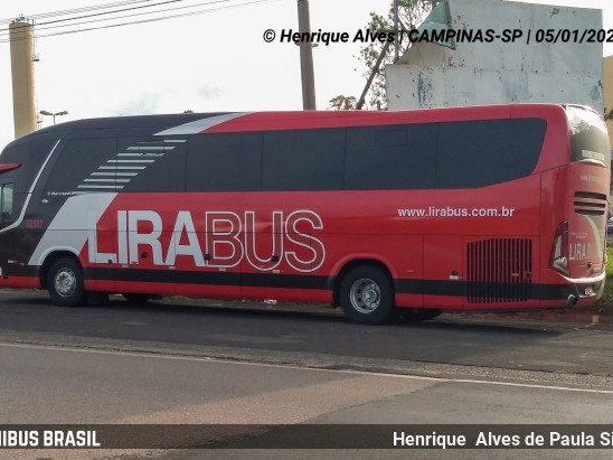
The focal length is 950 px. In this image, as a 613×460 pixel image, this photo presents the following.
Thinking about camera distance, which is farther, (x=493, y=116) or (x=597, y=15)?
(x=597, y=15)

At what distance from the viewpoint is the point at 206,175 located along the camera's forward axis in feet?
56.2

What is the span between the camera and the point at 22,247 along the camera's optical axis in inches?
751

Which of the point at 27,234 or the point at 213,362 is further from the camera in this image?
the point at 27,234

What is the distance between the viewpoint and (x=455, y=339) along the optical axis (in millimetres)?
13723

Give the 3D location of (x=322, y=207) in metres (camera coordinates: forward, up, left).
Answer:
(16.00, 0.38, -0.27)

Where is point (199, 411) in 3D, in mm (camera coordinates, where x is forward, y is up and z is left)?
(8437, -1613, 951)

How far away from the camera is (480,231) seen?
48.0 ft

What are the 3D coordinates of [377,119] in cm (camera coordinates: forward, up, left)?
(1572, 183, -117)

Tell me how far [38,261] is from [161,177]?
133 inches

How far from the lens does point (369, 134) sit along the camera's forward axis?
1578cm

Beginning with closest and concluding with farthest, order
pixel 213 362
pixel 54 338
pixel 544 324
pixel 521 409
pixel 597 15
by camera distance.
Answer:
pixel 521 409, pixel 213 362, pixel 54 338, pixel 544 324, pixel 597 15

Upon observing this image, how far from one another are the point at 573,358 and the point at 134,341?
594 centimetres

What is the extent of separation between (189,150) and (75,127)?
9.50 ft

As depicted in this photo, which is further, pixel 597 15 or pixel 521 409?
pixel 597 15

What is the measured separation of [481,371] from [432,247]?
13.9 ft

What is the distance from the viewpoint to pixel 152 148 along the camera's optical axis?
17.7 metres

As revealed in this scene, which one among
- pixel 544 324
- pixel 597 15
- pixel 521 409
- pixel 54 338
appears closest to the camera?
pixel 521 409

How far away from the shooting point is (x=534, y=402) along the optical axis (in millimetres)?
8893

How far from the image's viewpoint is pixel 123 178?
18.0m

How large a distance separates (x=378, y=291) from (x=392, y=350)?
3074mm

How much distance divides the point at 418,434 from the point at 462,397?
170cm

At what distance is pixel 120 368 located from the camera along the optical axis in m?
10.8
